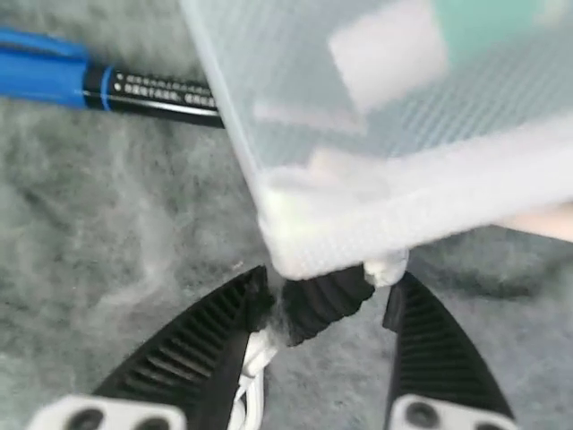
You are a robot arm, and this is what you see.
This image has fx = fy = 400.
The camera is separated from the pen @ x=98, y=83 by 10.3 centimetres.
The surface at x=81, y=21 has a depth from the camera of 10.5 centimetres.
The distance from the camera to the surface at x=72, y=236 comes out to 12.9 centimetres.
